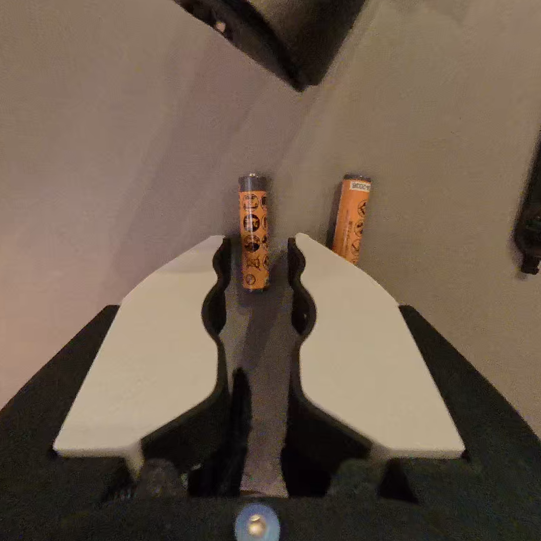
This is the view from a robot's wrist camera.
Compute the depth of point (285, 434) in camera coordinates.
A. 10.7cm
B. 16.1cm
B

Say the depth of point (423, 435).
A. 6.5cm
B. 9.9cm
A

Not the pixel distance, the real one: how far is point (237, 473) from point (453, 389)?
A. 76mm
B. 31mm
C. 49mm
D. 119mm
D

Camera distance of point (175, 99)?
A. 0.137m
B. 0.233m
A

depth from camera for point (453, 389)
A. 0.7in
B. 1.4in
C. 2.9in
C

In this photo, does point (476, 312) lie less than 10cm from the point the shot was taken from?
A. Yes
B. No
B

